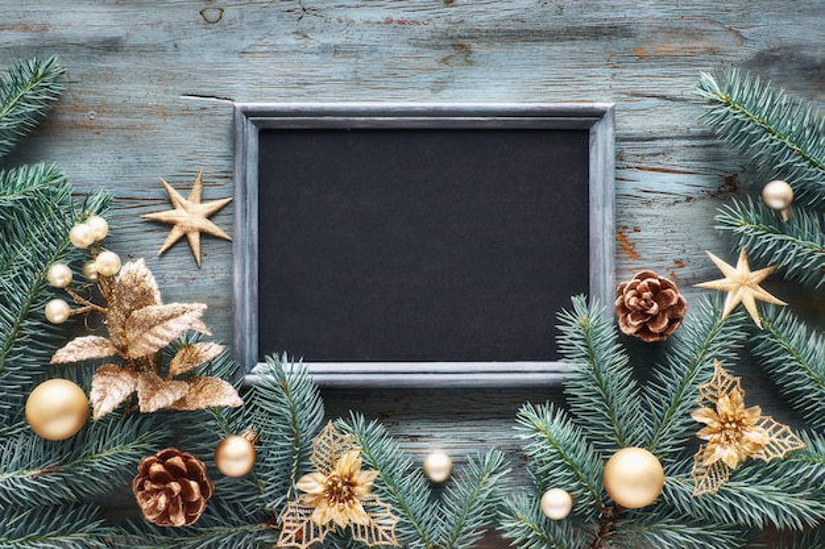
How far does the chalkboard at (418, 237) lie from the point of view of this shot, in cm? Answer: Close to 67.1 cm.
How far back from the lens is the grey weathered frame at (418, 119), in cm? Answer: It's about 66.3 cm away.
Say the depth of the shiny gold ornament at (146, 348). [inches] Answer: I'd say 24.1 in.
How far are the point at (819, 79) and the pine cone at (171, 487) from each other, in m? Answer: Close to 0.526 m.
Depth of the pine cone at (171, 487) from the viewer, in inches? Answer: Its depth is about 23.9 in.
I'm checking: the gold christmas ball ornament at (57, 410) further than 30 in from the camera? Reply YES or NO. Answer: NO
